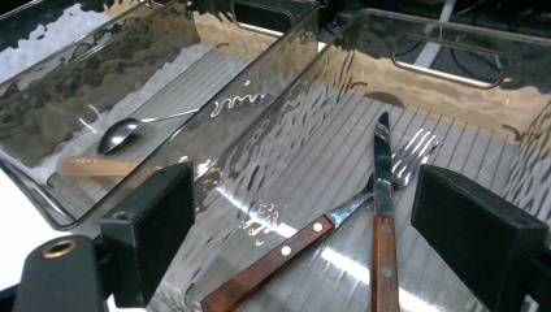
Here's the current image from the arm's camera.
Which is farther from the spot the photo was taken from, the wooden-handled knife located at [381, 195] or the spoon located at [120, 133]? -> Of the two, the wooden-handled knife located at [381, 195] and the spoon located at [120, 133], the farther is the spoon.
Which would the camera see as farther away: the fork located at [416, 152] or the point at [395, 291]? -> Of the fork located at [416, 152] and the point at [395, 291], the more remote from the camera is the fork located at [416, 152].
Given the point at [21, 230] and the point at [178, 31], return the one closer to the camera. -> Of the point at [21, 230] and the point at [178, 31], the one in front from the camera's view is the point at [21, 230].
